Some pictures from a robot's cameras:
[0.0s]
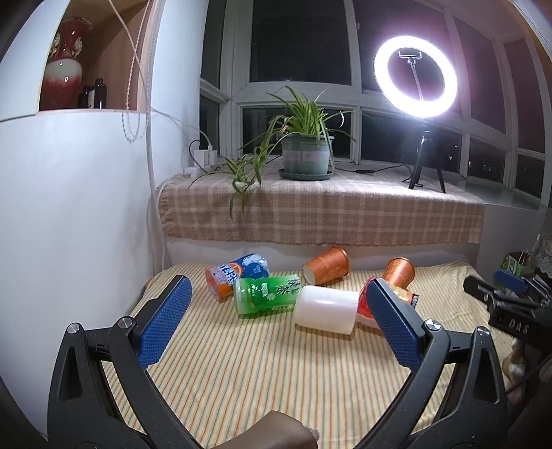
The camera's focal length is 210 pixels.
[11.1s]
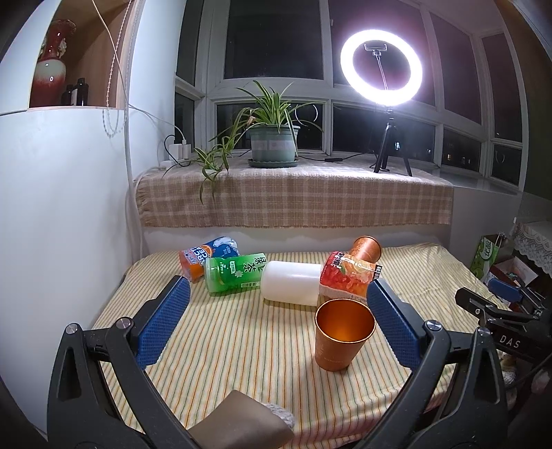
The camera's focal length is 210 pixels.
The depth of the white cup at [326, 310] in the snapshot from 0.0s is 28.9 centimeters.
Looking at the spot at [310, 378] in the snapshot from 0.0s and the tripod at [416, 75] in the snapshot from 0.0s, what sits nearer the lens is the spot at [310, 378] in the snapshot from 0.0s.
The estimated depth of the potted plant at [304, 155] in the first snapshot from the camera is 51.3 centimeters.
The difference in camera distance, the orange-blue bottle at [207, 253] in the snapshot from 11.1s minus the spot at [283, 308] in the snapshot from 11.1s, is 6.7 centimeters.
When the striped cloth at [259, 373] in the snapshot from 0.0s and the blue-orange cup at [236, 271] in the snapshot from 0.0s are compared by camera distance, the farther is the blue-orange cup.
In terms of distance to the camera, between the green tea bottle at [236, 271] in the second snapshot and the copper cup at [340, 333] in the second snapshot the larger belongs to the green tea bottle.
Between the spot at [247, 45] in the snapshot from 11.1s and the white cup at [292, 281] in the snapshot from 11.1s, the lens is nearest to the white cup at [292, 281] in the snapshot from 11.1s.
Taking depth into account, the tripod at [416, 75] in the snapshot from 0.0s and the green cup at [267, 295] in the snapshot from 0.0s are 67.8 centimeters apart.
